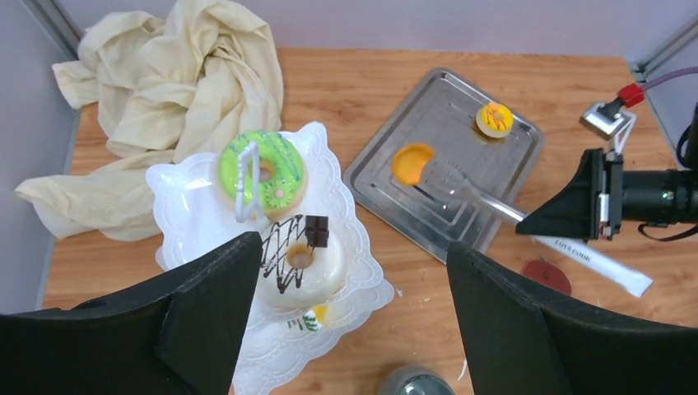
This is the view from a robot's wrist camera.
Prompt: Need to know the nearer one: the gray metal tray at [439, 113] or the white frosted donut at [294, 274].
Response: white frosted donut

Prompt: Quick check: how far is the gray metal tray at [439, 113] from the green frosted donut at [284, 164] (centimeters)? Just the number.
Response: 47.6

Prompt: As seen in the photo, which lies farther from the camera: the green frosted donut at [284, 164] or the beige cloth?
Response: beige cloth

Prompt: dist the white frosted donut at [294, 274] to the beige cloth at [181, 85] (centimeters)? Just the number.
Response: 38.5

